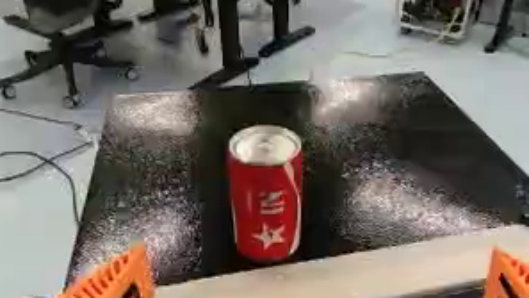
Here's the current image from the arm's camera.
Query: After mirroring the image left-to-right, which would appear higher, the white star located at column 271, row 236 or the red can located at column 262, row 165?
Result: The red can.
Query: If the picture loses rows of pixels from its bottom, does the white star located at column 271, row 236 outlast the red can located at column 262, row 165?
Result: No.
